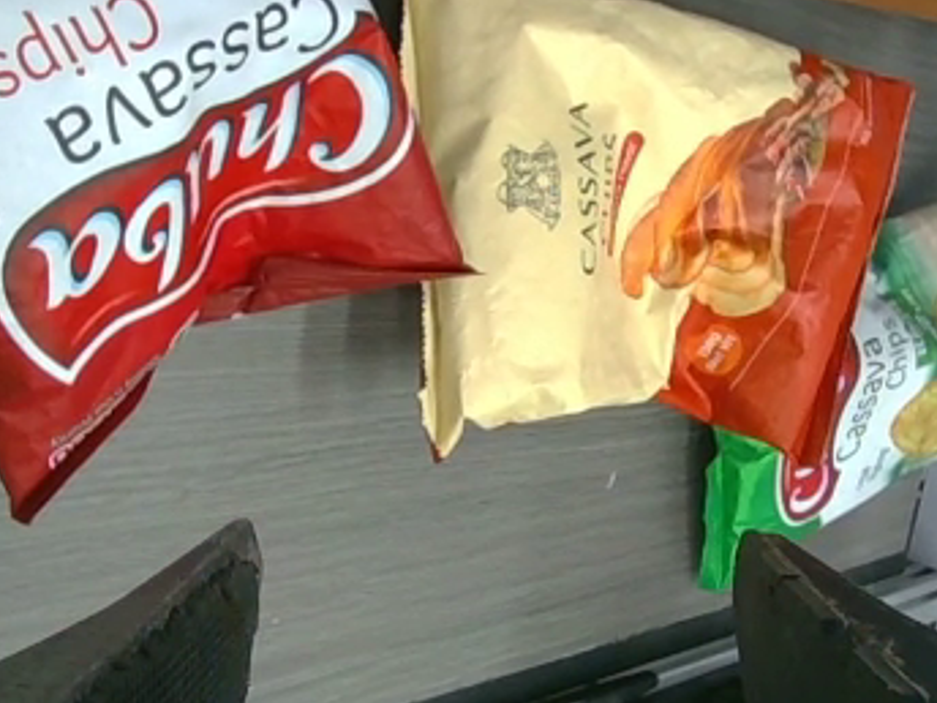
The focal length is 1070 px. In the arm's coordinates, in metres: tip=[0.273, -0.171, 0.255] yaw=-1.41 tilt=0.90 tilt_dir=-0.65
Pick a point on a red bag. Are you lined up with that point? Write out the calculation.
Red bag: at (123, 104)
Going straight down, the gripper lands at: (54, 330)
Error right in the picture ≈ 0.017 m
Error up in the picture ≈ 0.055 m
Picture right, in the arm's axes = (cos(yaw), sin(yaw)) = (cos(-1.41), sin(-1.41)) = (0.160, -0.987)
Picture up, in the arm's axes = (-sin(yaw), cos(yaw)) = (0.987, 0.160)
Move = error right × picture right + error up × picture up = 0.017 × (0.160, -0.987) + 0.055 × (0.987, 0.160) = (0.057, -0.008) m
New position = tip + move = (0.273, -0.171) + (0.057, -0.008) = (0.330, -0.179) m
Distance to move = √(0.057² + (-0.008)²) = 0.058 m
Lined up (within 0.02 m)? 0.058 ≥ 0.02, so no
